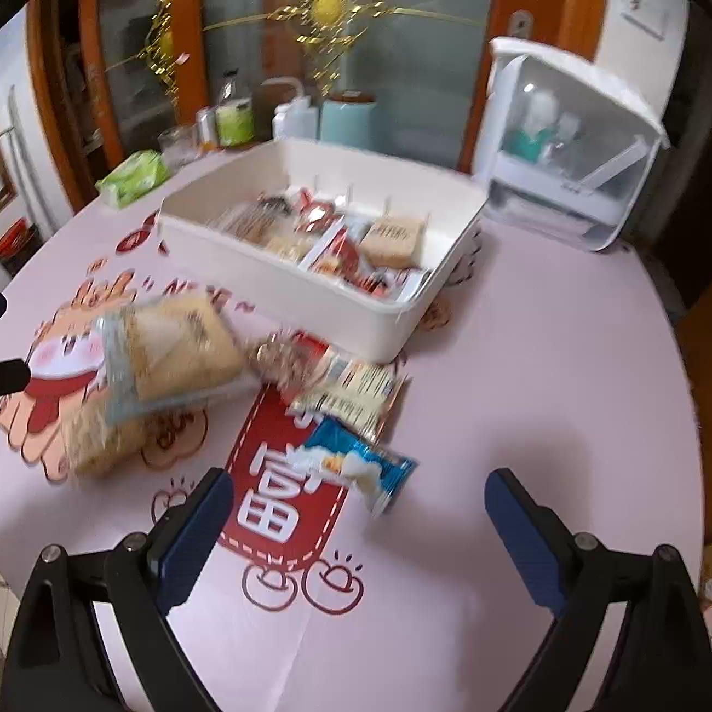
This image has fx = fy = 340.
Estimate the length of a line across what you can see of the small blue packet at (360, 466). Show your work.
True span ≈ 7.5 cm
Endpoints: (311, 435), (398, 491)
Span in pixels = √((398 − 311)² + (491 − 435)²) = 103 px
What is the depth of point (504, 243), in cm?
40.8
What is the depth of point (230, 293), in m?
0.321
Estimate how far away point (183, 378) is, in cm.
23.2
